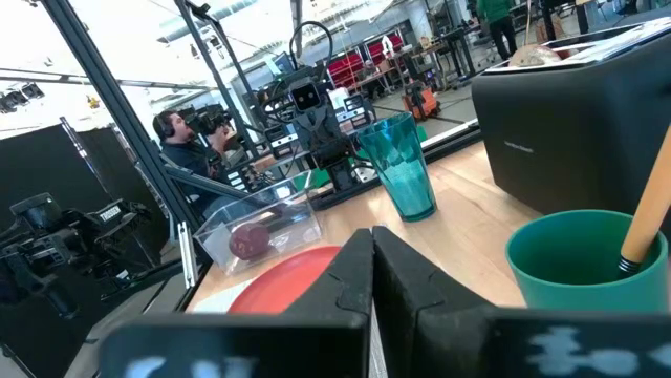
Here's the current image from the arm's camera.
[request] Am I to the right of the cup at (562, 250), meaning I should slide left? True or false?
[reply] false
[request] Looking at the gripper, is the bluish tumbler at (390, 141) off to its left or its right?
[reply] right
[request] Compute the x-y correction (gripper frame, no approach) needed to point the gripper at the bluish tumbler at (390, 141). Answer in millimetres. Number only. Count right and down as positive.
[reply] (69, 53)
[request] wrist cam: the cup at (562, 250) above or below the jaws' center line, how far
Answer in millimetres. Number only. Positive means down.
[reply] 67
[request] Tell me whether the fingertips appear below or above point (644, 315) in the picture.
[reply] above
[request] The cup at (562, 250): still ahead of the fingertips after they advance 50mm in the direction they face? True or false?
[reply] true
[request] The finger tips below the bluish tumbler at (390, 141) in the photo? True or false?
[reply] true
